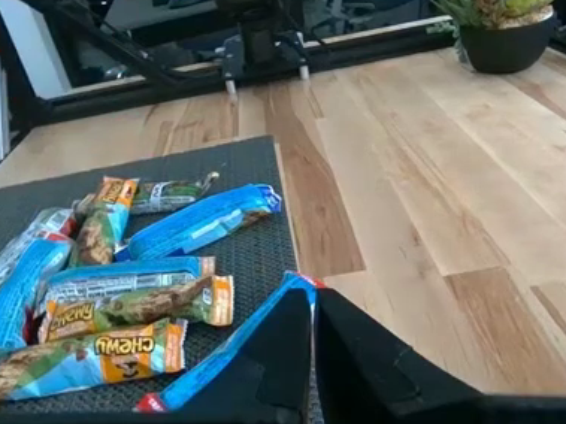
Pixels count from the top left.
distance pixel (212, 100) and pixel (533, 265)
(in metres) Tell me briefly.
About 0.479 m, straight-line.

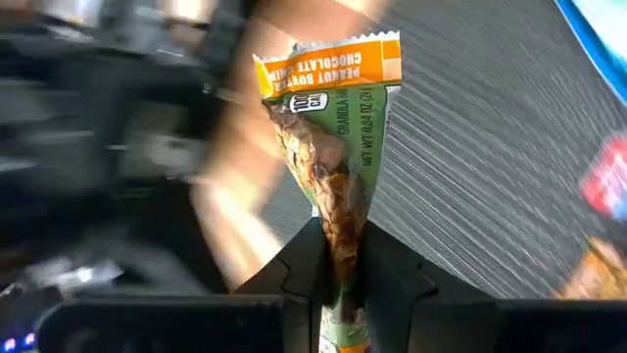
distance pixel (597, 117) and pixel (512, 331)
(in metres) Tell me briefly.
About 0.204 m, straight-line.

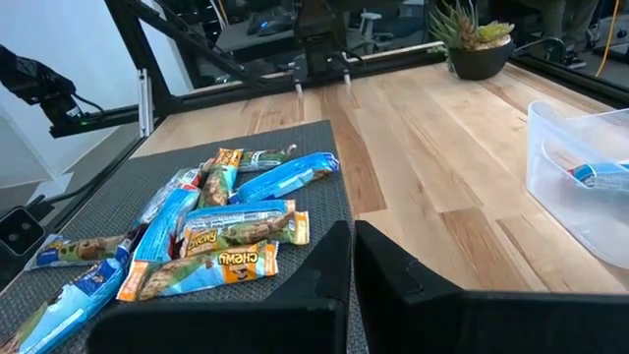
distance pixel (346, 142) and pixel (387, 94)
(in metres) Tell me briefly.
About 0.183 m, straight-line.

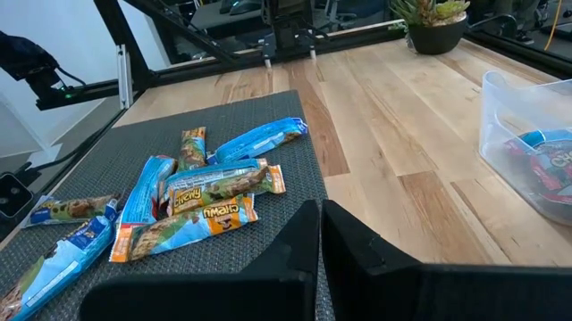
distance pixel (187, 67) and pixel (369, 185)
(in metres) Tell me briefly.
About 0.587 m, straight-line.

